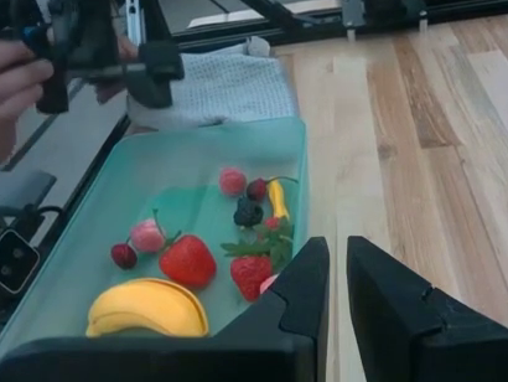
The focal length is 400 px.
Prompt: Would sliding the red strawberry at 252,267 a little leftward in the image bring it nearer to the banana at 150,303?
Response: yes

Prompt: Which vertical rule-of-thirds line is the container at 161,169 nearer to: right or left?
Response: left

